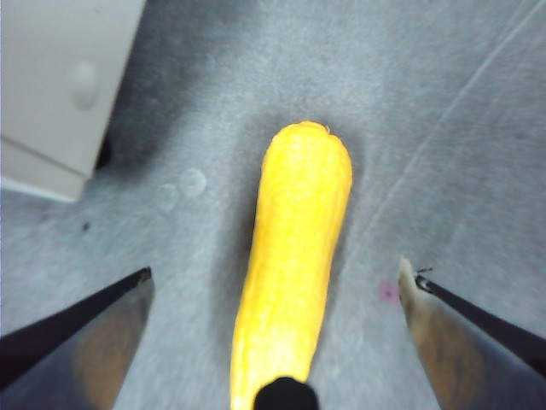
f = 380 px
Prompt: What's the camera's distance to point (x=162, y=218)? Give it in centimetres. No need to be exact.
Response: 21 centimetres.

Prompt: Estimate the distance between the camera and point (x=144, y=153). Give it in centimetres. No need to be exact.
Response: 21 centimetres.

Prompt: If I'm looking through this camera, how far away is point (x=122, y=348)? Give it in centimetres. No need to be exact.
Response: 11 centimetres.

